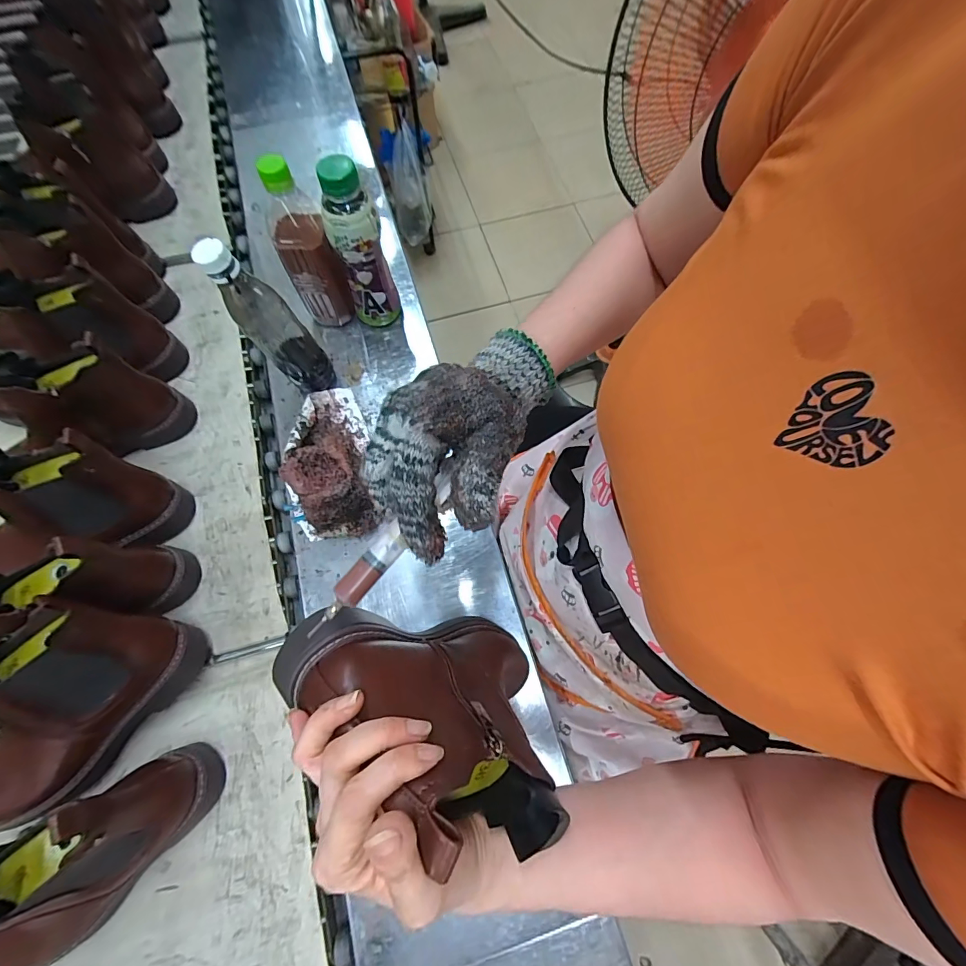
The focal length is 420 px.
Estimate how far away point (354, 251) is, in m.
0.493
